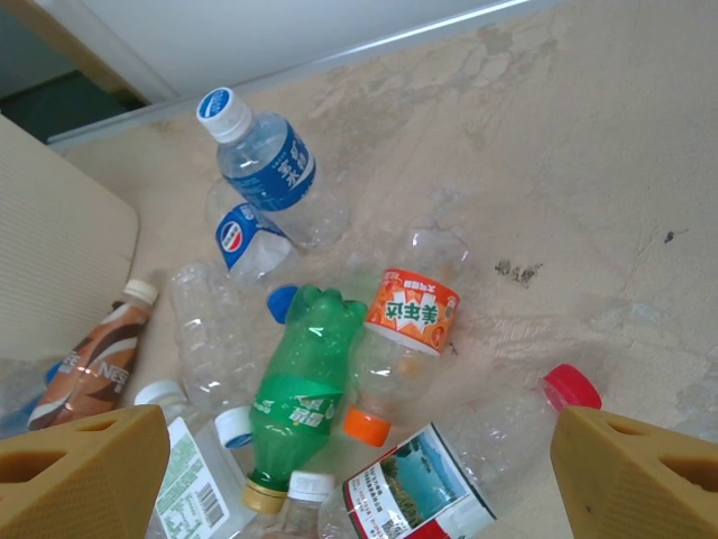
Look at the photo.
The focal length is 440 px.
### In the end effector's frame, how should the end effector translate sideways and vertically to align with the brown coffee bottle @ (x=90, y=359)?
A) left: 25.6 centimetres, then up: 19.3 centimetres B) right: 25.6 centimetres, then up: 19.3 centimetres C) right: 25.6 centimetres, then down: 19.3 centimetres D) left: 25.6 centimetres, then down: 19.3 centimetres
D) left: 25.6 centimetres, then down: 19.3 centimetres

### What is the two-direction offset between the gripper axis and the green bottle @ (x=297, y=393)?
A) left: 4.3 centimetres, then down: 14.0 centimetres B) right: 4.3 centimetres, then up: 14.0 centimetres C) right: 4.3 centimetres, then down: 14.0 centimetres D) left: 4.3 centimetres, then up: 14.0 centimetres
A) left: 4.3 centimetres, then down: 14.0 centimetres

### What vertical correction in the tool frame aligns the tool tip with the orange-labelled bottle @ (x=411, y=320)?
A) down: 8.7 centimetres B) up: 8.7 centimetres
A) down: 8.7 centimetres

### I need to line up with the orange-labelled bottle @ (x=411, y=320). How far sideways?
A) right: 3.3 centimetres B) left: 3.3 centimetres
A) right: 3.3 centimetres

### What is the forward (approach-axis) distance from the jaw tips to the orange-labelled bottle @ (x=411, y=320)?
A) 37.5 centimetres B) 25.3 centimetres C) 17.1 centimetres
C) 17.1 centimetres

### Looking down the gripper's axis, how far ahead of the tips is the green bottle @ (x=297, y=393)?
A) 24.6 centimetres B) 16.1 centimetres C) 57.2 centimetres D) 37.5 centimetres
B) 16.1 centimetres

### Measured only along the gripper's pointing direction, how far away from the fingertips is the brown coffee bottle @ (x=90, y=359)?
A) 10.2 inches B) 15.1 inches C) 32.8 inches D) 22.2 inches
A) 10.2 inches

